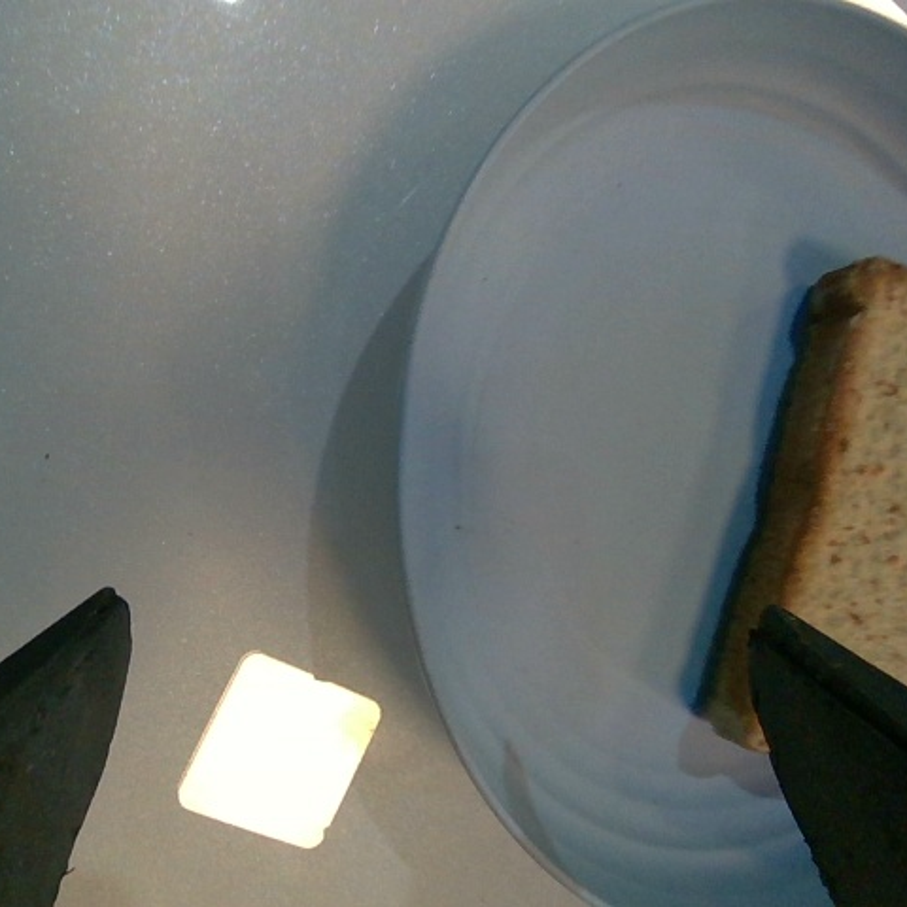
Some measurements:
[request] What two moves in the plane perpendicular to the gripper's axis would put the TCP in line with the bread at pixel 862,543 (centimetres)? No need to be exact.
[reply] 10 centimetres to the right, then 3 centimetres down
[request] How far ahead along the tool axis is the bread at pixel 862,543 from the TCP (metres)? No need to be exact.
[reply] About 0.06 metres
